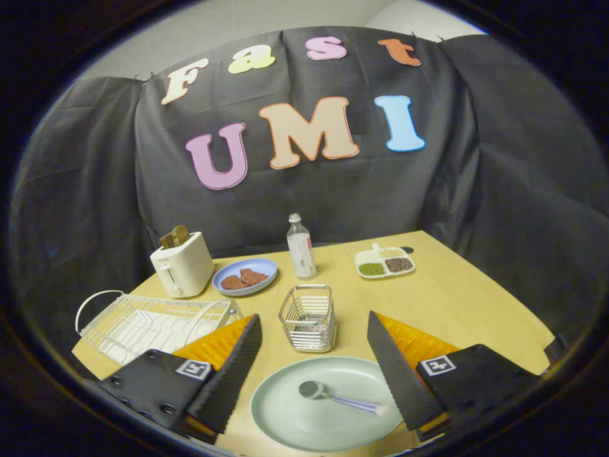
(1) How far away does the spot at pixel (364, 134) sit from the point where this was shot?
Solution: 73 centimetres
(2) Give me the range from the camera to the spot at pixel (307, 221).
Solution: 86 centimetres
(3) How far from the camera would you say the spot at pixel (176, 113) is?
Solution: 73 centimetres
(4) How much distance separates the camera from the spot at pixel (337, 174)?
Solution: 79 centimetres
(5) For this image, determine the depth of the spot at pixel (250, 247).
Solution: 92 centimetres
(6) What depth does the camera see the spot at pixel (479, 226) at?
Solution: 73 centimetres
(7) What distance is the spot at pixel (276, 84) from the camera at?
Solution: 69 centimetres
